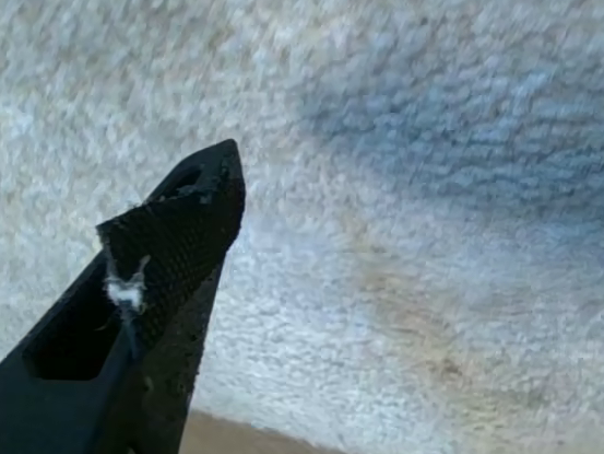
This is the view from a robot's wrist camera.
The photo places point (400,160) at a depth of 0.166 m.
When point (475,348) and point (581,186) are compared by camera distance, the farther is point (475,348).
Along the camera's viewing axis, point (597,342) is 0.183 m out.
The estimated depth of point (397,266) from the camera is 0.193 m.
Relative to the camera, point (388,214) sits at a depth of 0.181 m.
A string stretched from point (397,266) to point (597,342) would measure 0.059 m.
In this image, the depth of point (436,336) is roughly 0.206 m.
